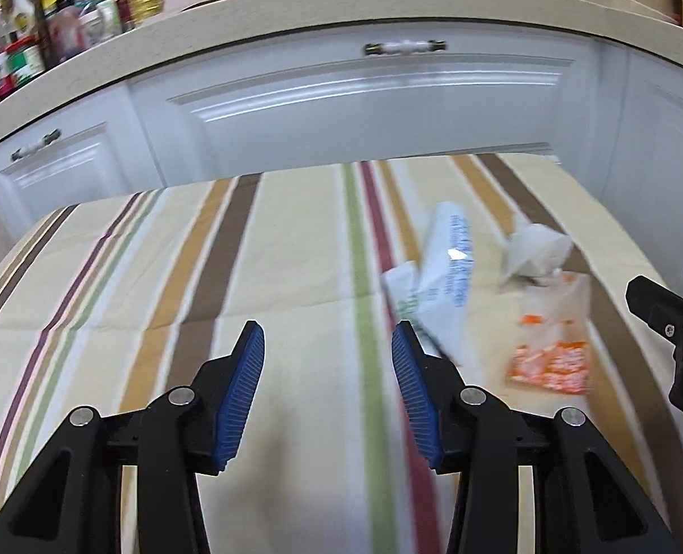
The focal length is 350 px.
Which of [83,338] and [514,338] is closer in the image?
[514,338]

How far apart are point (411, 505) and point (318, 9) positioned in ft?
1.58

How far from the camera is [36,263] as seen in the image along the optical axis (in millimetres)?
318

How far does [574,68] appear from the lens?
16.90 inches

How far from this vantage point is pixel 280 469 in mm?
158

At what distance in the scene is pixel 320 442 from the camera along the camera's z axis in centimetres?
16.8

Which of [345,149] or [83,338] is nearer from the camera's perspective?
[83,338]

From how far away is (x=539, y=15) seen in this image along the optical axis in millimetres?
350

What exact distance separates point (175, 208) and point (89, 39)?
1.426 ft

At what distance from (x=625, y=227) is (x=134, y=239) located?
80.4 cm

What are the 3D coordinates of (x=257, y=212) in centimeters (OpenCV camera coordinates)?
(-8.3, -6.3, 33.3)

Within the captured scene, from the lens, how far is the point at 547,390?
0.547 feet

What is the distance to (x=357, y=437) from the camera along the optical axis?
0.17 metres

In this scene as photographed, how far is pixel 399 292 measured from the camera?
0.23 metres

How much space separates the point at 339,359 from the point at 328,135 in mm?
373

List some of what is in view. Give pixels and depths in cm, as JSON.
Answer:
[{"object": "crumpled white tissue", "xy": [534, 249], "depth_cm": 20.5}, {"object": "striped tablecloth", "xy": [158, 287], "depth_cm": 26.8}]

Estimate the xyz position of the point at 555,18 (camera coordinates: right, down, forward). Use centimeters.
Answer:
(34.3, -39.0, 35.2)
